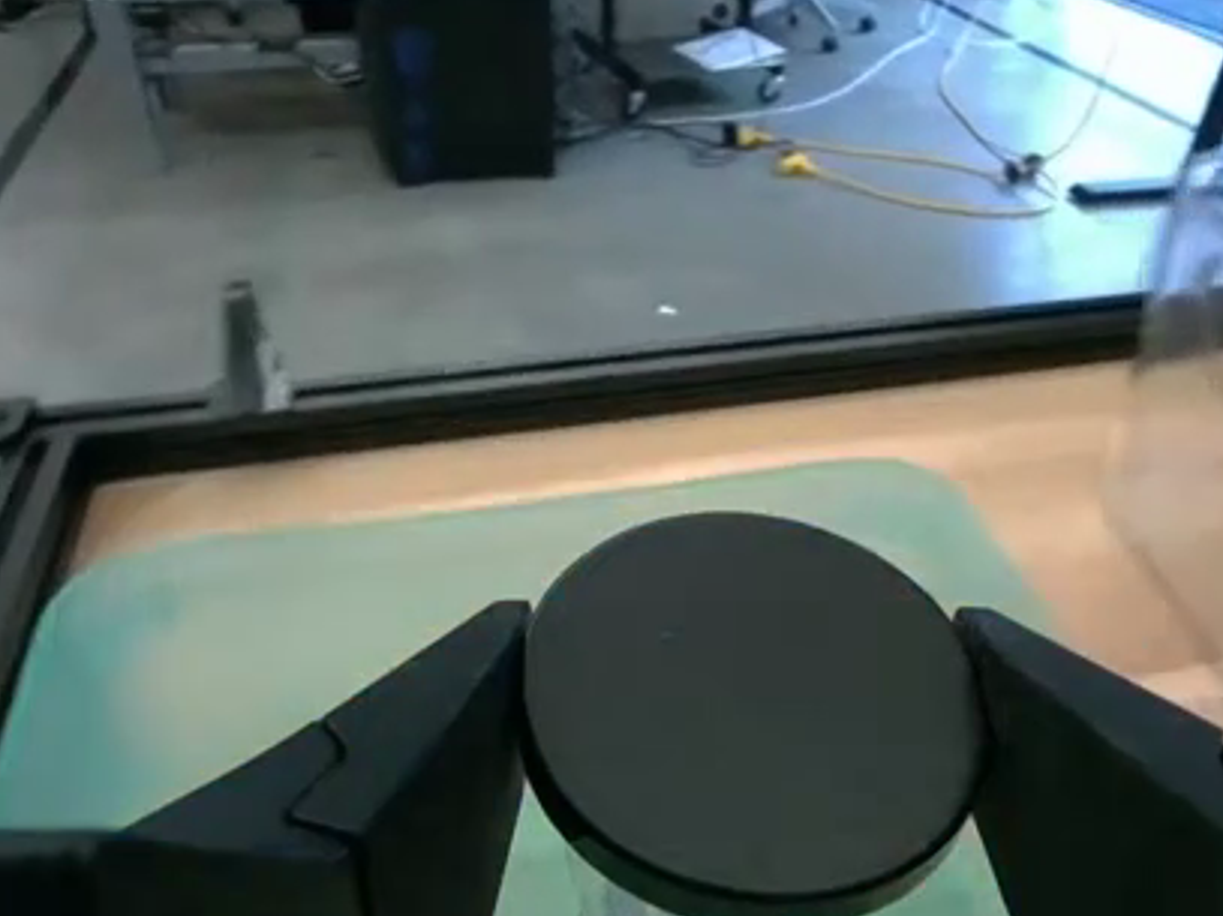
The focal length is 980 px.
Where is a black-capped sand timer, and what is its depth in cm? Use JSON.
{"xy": [749, 716], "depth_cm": 9.2}
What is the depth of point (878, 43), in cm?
388.3
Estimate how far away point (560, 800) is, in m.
0.087
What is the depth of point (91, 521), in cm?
30.0
